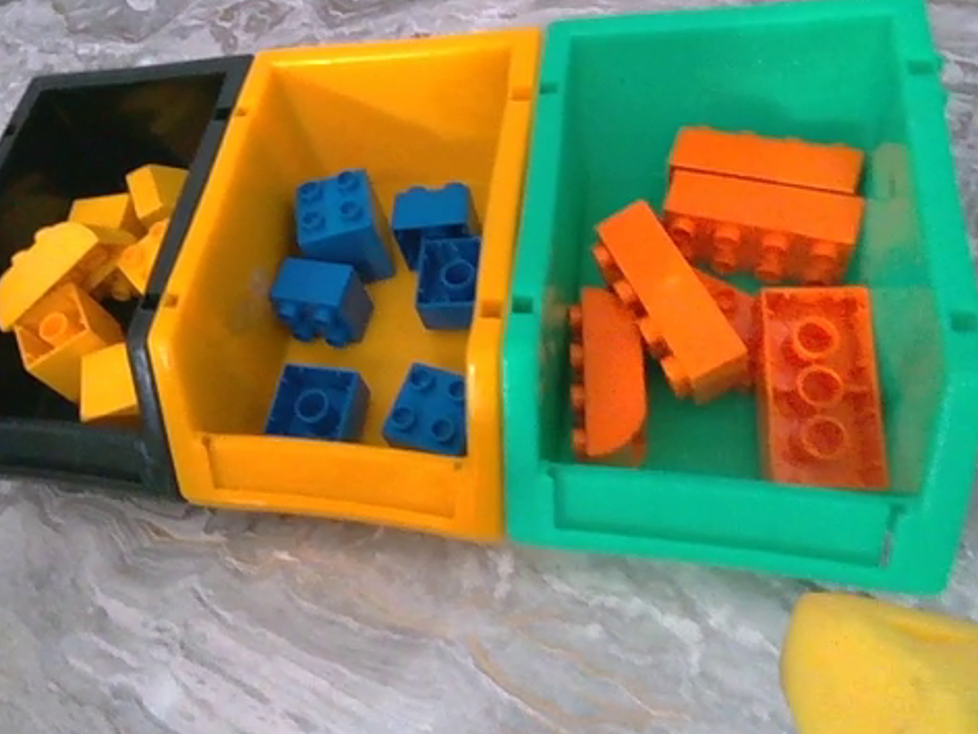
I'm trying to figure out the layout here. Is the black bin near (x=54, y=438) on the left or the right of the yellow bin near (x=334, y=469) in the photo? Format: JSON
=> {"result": "left"}
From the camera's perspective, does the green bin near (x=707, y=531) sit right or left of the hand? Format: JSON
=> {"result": "right"}
